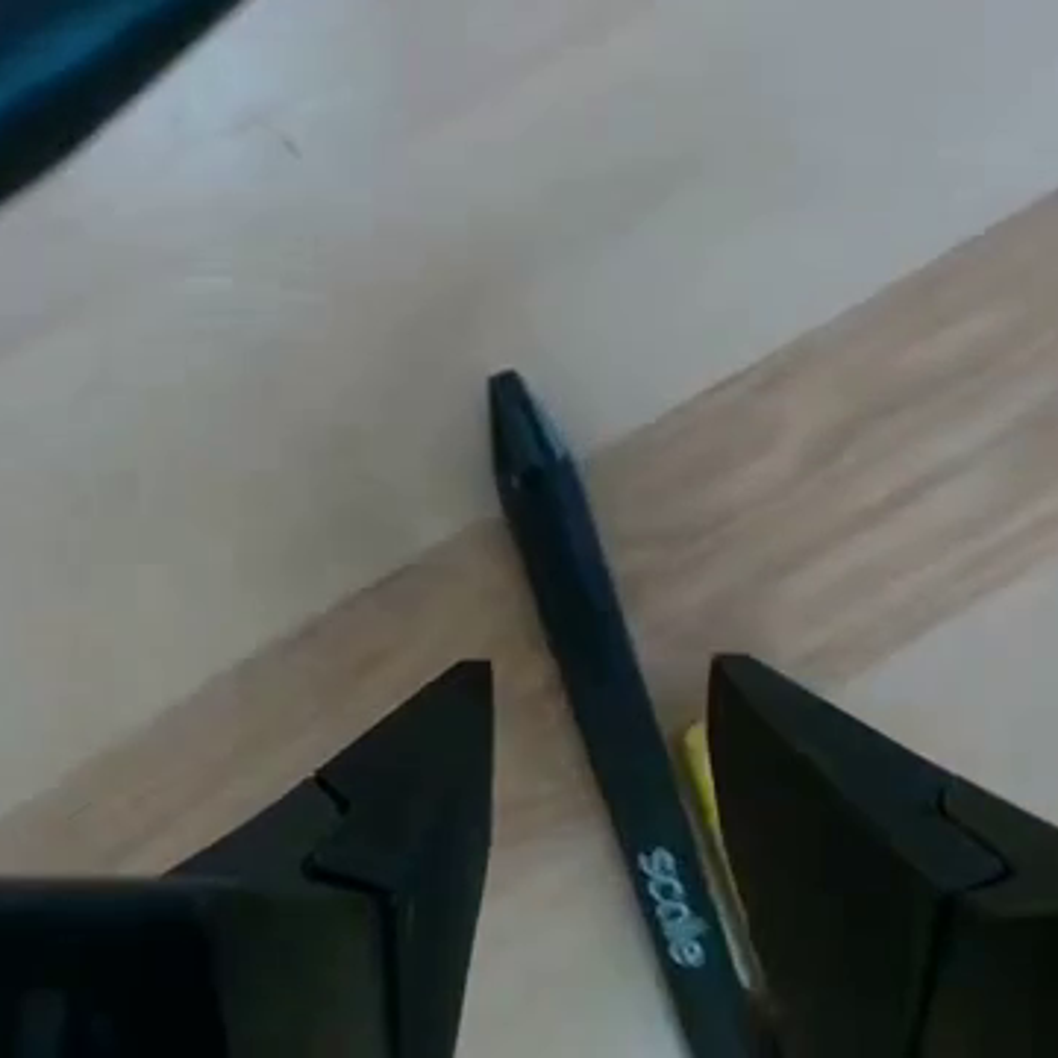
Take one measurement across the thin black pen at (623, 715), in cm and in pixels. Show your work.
True size ≈ 1.0 cm
Edges: (576, 731), (651, 706)
Size in pixels = sqrt((651 - 576)^2 + (731 - 706)^2) = 79 px
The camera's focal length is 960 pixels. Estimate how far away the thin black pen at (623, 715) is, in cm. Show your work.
Distance = focal length * true size / size in pixels = 960 * 1.0 / 79 = 12.2 cm
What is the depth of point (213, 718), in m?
0.119
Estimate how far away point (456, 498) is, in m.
0.119
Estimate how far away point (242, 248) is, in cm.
10.9
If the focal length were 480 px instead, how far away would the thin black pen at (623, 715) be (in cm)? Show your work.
Distance = focal length * true size / size in pixels = 480 * 1.0 / 79 = 6.1 cm
